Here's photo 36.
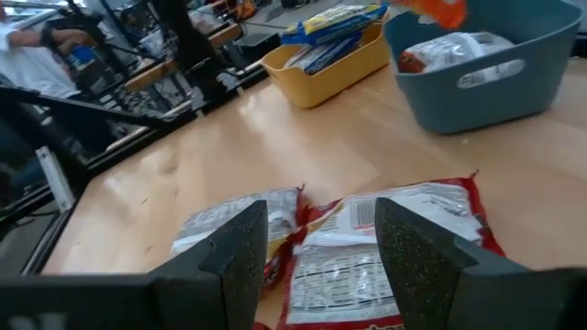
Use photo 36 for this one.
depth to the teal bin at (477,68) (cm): 24.1
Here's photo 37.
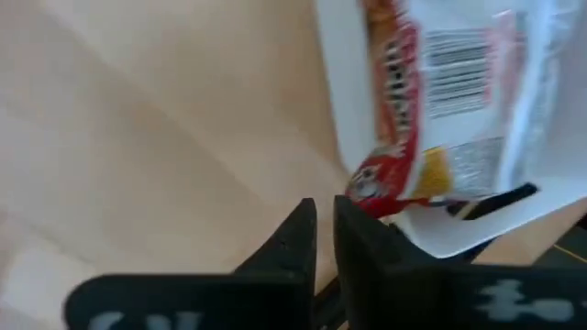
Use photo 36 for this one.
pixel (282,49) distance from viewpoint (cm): 54.2
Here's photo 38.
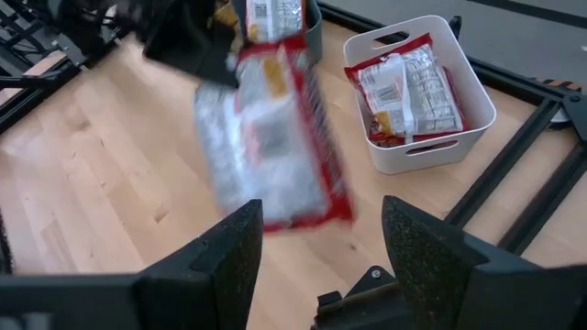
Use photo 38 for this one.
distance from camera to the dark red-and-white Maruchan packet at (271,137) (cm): 21.4
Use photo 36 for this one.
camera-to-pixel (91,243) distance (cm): 44.8
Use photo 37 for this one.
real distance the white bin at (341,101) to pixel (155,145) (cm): 11.3
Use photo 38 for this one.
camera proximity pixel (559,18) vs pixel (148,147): pixel (148,147)
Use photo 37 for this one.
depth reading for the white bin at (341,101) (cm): 18.5
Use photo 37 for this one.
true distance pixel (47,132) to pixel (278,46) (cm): 12.9
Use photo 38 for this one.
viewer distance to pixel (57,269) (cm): 48.1
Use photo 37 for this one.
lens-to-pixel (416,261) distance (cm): 6.1
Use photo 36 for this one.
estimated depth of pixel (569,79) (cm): 29.1
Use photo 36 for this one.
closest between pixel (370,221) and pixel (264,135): pixel (370,221)
